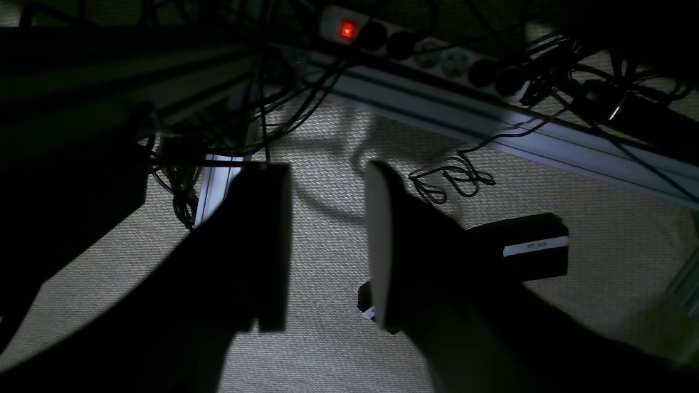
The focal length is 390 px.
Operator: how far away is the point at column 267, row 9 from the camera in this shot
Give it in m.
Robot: 0.552 m
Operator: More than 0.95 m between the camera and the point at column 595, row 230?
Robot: No
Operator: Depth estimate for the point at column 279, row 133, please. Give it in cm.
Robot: 63.0 cm
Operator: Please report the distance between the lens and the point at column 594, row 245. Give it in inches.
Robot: 27.5 in
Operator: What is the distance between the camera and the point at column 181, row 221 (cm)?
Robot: 70.7 cm
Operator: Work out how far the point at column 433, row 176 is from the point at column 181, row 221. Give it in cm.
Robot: 45.9 cm
